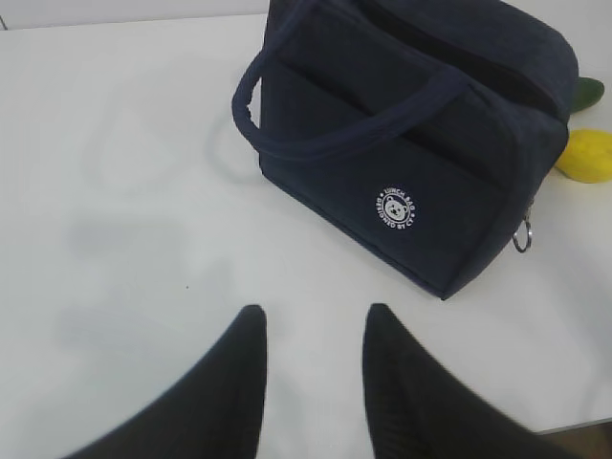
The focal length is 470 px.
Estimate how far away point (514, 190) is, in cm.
30.8
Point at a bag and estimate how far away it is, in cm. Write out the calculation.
Pixel: (411, 143)
Edge pixels: (264, 34), (538, 186)
Span in pixels = sqrt((538 - 264)^2 + (186 - 34)^2) = 313 px
Actual span ≈ 23.3 cm
Depth = focal length * actual span / span in pixels = 470 * 23.3 / 313 = 35.0 cm
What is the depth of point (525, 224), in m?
0.472
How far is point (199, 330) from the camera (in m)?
0.395
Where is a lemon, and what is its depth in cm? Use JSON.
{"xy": [588, 156], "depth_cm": 49.8}
